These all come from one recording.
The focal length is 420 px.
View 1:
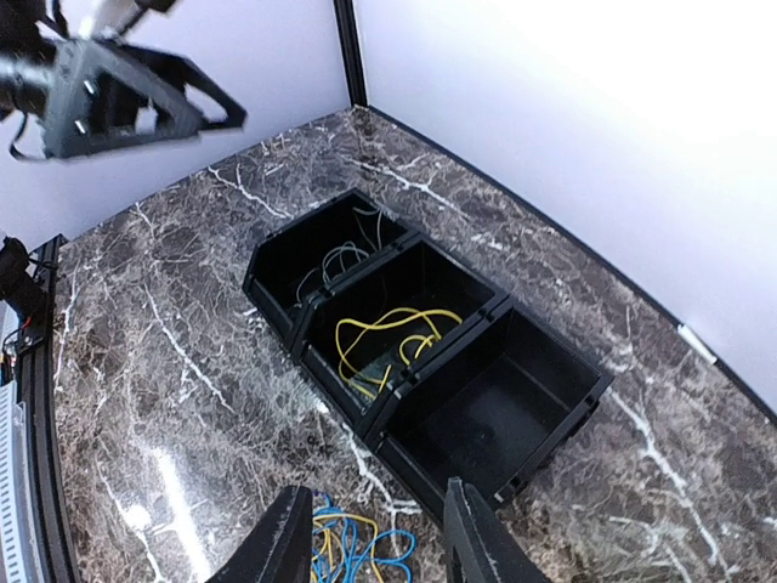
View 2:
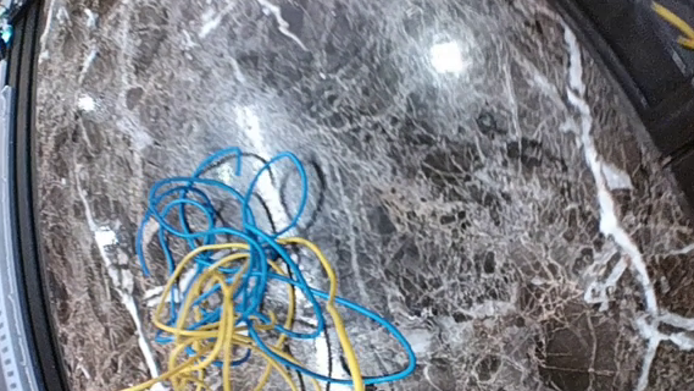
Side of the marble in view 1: left.
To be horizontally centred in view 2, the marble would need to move left.
